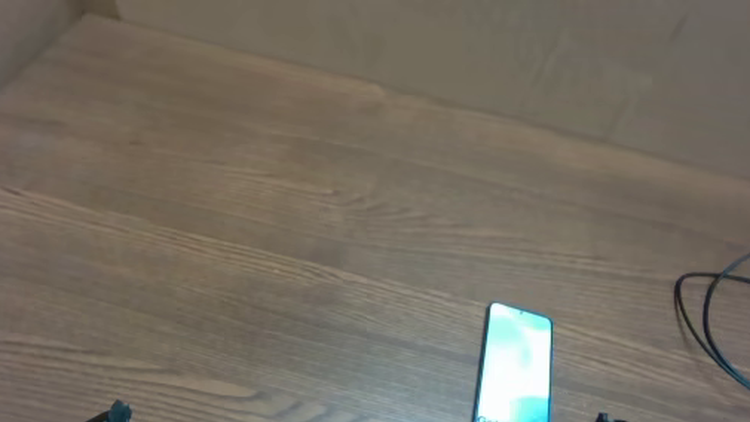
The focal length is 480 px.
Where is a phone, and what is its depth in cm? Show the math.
Position in the image: (513, 395)
Opposite edges: (480, 373), (550, 382)
Size in the image = sqrt((550 - 480)^2 + (382 - 373)^2) = 71 px
True size ≈ 7.6 cm
Distance from the camera = focal length * true size / size in the image = 480 * 7.6 / 71 = 51.4 cm
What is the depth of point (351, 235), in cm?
59.3
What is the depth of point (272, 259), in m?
0.55
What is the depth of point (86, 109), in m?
0.65
